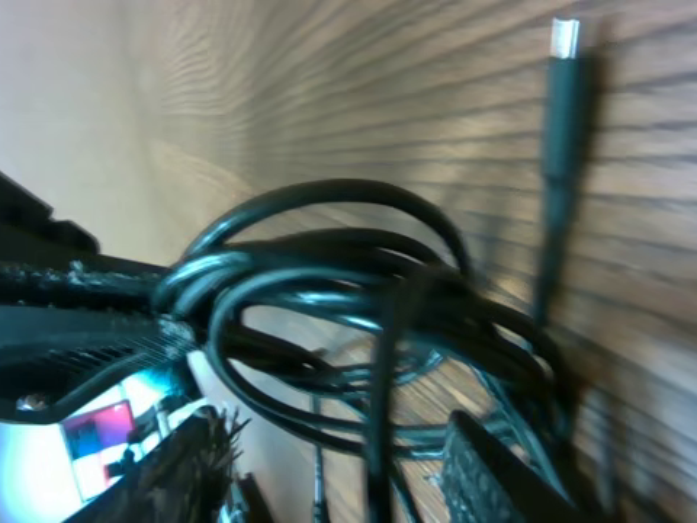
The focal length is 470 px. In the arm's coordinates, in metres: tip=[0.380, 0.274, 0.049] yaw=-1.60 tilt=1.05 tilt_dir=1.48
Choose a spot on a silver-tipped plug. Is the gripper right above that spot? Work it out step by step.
Silver-tipped plug: at (565, 38)
Going straight down, the gripper lands at: (481, 376)
Gap right in the image ≈ -0.005 m (measured in the arm's xy plane; from this camera angle, the point appears right of the landing spot)
Gap up in the image ≈ 0.074 m
Image right, in the arm's axes = (cos(yaw), sin(yaw)) = (cos(-1.60), sin(-1.60)) = (-0.029, -1.000)
Image up, in the arm's axes = (-sin(yaw), cos(yaw)) = (1.000, -0.029)
Move = gap right × image right + gap up × image up = -0.005 × (-0.029, -1.000) + 0.074 × (1.000, -0.029) = (0.074, 0.003) m
Goal = tip + move = (0.380, 0.274) + (0.074, 0.003) = (0.454, 0.277) m
Distance to move = √(0.074² + 0.003²) = 0.074 m
Lined up (within 0.02 m)? 0.074 ≥ 0.02, so no
